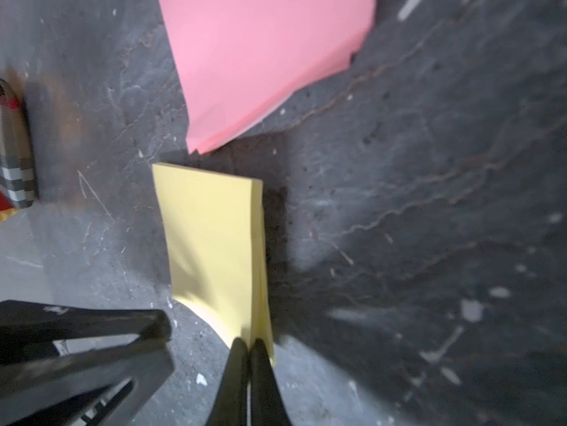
### From the camera, how far is the spot at <475, 329>, in inches? Digits only.
2.7

### depth from camera for the top yellow page
In inches, please. Digits only. If it isn't there, say "NOT_FOUND".
3.9

